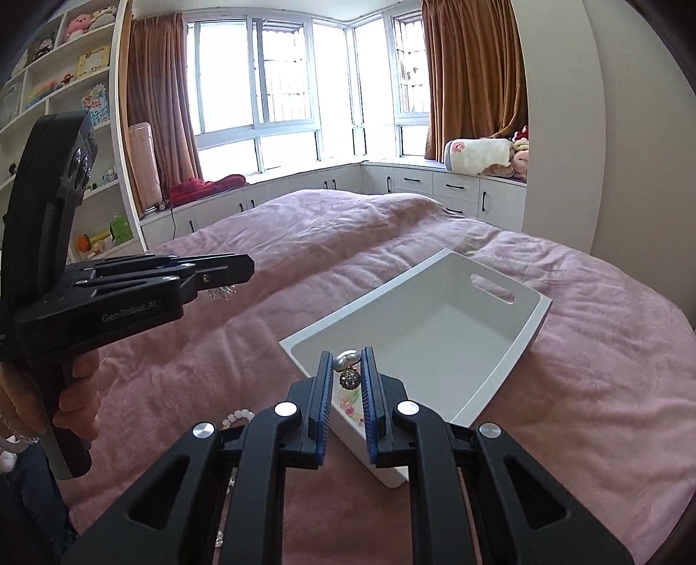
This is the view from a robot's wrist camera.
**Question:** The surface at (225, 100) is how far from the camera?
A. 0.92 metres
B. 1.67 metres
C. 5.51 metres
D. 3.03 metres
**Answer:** B.

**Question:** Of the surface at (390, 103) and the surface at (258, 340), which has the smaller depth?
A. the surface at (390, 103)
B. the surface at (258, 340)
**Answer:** B.

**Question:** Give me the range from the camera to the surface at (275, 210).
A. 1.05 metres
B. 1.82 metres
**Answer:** A.

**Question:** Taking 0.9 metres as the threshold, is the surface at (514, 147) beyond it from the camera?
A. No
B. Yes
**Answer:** B.

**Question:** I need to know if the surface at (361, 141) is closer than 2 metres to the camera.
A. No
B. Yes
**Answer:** A.

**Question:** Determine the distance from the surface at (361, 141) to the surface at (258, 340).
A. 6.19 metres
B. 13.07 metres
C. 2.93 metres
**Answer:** C.

